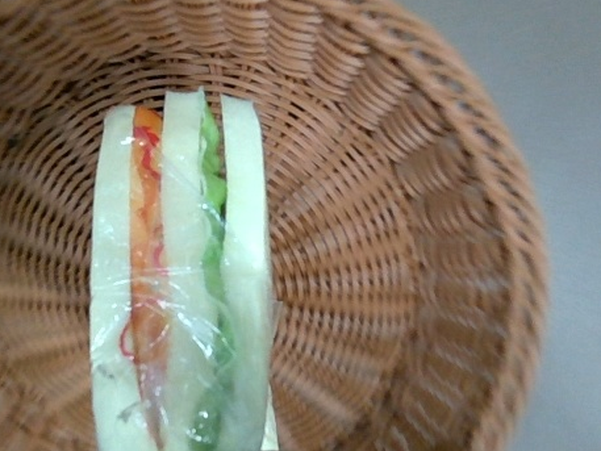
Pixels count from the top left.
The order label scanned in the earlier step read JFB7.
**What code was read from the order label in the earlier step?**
The order label read JFB7.

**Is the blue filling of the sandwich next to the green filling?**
There is no blue filling; it is orange.

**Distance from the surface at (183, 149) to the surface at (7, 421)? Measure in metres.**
0.208 m

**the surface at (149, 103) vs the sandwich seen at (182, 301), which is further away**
The surface at (149, 103)

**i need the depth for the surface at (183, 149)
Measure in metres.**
0.121 m

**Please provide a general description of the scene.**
A round, brown woven basket is viewed from above and rests on a plain grey surface. Inside it lies a sandwich in clear plastic wrap, with white bread and layers of orange and green filling. The basket extends beyond the edges of the view.

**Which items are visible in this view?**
A wrapped sandwich, a woven basket and a grey surface are visible.

